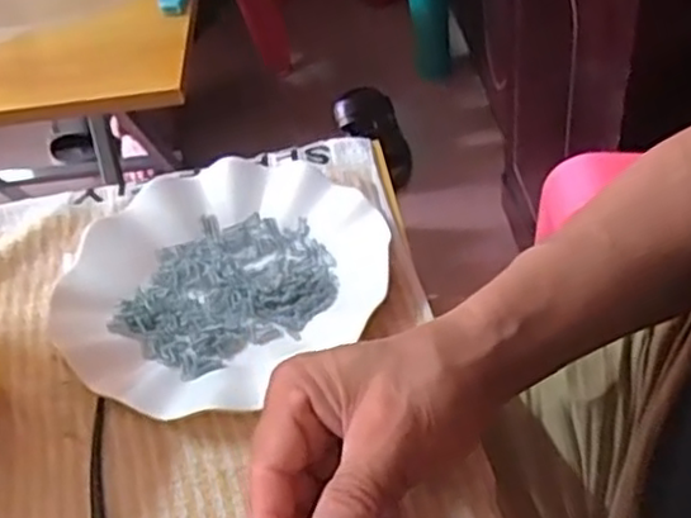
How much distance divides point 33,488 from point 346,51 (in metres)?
1.327

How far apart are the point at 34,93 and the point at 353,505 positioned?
1.583 ft

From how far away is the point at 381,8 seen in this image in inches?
65.59

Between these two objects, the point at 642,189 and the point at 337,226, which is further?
the point at 337,226

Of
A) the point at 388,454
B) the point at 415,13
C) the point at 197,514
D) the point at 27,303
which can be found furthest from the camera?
the point at 415,13

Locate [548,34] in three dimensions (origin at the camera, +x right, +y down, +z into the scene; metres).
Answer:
(0.219, -0.241, 0.880)

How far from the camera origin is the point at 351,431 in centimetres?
32.1

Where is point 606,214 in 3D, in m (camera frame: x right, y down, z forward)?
(0.128, -0.022, 0.396)

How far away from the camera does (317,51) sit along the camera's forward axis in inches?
62.40

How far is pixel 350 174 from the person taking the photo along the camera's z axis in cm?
53.8

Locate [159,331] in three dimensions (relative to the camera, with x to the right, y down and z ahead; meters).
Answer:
(-0.103, 0.040, 0.456)

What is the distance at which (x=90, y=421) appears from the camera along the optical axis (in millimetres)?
425

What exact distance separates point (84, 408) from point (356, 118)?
0.919 metres

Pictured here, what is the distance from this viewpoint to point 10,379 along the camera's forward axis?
455 millimetres

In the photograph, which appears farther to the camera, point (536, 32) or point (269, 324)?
point (536, 32)

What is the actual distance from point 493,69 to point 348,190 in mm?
815

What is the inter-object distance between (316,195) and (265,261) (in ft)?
0.173

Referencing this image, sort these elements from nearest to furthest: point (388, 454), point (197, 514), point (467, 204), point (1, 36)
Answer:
1. point (388, 454)
2. point (197, 514)
3. point (1, 36)
4. point (467, 204)

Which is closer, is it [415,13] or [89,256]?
[89,256]

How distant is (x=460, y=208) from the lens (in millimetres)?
1241

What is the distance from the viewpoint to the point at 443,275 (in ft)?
3.676

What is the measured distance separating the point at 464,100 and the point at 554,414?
1.031m

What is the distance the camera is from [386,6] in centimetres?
168.0
